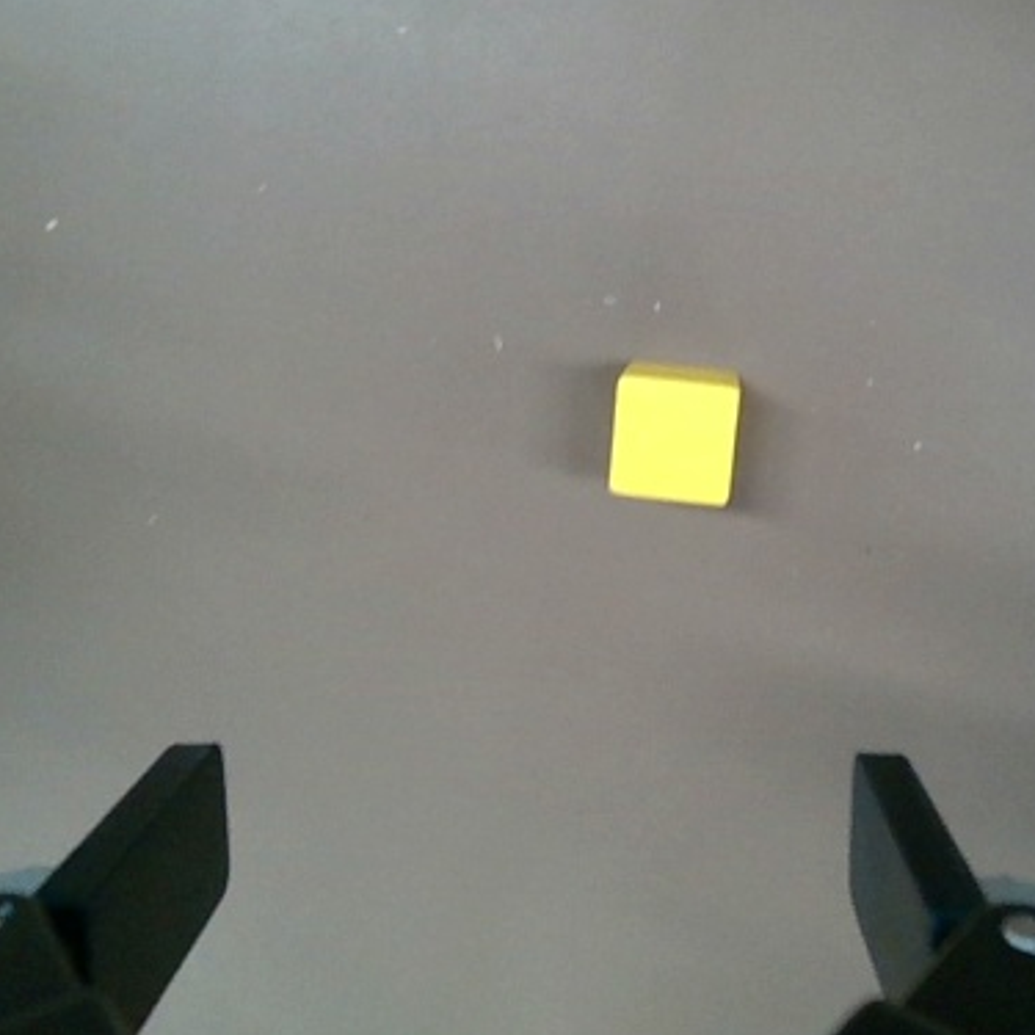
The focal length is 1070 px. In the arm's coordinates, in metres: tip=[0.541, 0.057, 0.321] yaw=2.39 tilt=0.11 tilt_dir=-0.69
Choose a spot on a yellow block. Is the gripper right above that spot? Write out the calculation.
Yellow block: at (677, 412)
Going straight down, the gripper lands at: (661, 451)
Gap right in the image ≈ 0.007 m
Gap up in the image ≈ 0.017 m
Image right, in the arm's axes = (cos(yaw), sin(yaw)) = (cos(2.39), sin(2.39)) = (-0.731, 0.683)
Image up, in the arm's axes = (-sin(yaw), cos(yaw)) = (-0.683, -0.731)
Move = gap right · image right + gap up · image up = 0.007 · (-0.731, 0.683) + 0.017 · (-0.683, -0.731) = (-0.017, -0.008) m
New position = tip + move = (0.541, 0.057) + (-0.017, -0.008) = (0.524, 0.049) m
Distance to move = √((-0.017)² + (-0.008)²) = 0.019 m
Lined up (within 0.02 m)? 0.019 < 0.02, so yes
